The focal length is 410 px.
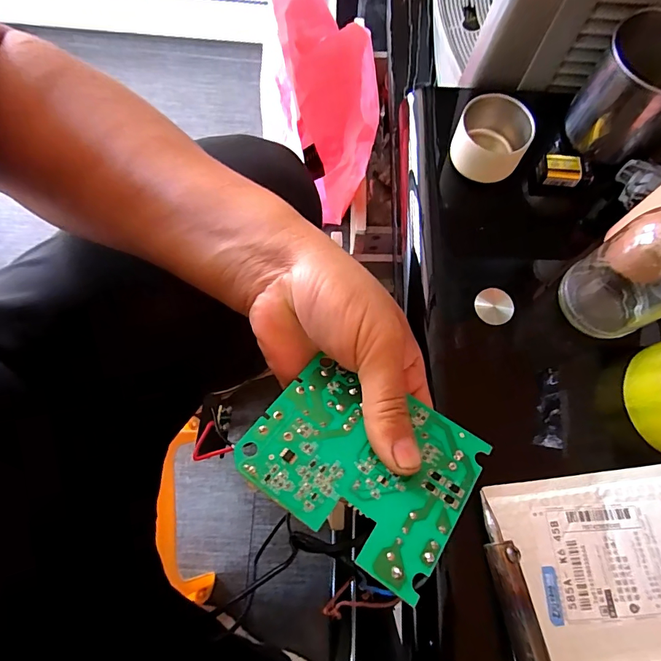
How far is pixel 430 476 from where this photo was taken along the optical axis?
187 millimetres

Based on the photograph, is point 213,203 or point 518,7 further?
point 518,7

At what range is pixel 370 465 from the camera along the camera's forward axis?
0.621 ft

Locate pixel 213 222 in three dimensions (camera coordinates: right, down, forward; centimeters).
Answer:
(-6.2, -5.7, 22.6)

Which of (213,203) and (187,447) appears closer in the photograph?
(213,203)

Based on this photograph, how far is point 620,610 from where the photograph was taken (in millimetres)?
263

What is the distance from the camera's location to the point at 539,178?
397 millimetres

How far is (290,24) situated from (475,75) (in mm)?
229

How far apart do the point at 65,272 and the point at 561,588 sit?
431 millimetres

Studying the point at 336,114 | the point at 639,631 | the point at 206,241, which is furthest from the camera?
the point at 336,114

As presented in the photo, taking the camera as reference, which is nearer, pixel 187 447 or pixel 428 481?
pixel 428 481

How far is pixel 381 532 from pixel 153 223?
200 millimetres

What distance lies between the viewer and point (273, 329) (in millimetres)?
210

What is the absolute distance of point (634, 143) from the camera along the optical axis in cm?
38.2

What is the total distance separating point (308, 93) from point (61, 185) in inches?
16.65

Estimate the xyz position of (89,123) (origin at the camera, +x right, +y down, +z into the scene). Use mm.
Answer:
(-133, -113, 240)

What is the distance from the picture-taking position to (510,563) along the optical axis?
150mm

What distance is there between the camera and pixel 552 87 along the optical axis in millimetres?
437

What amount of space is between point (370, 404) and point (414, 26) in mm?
619

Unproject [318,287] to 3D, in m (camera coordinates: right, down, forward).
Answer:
(-0.005, -0.019, 0.194)

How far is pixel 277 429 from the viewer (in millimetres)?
197

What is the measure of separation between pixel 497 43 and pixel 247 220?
1.152 feet

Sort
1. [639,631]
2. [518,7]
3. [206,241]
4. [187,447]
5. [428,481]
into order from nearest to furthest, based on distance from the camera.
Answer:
1. [428,481]
2. [206,241]
3. [639,631]
4. [518,7]
5. [187,447]
